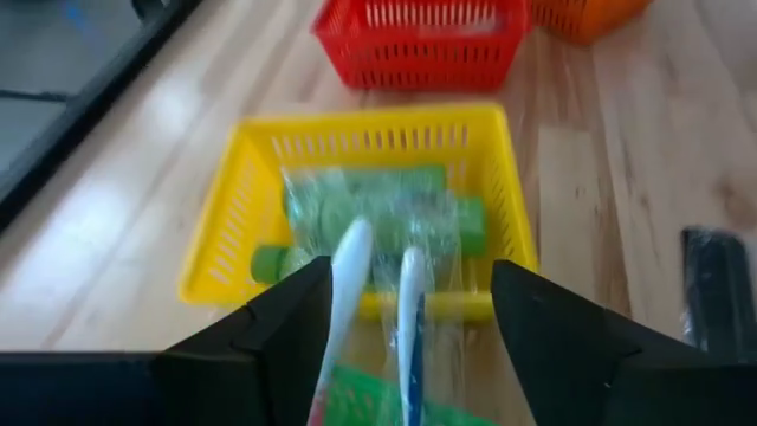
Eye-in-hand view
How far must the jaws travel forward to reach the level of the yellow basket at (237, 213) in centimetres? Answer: The forward distance from the fingertips along the tool axis to the yellow basket at (237, 213) is 10.1 cm.
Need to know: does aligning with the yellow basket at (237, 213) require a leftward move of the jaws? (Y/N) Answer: Y
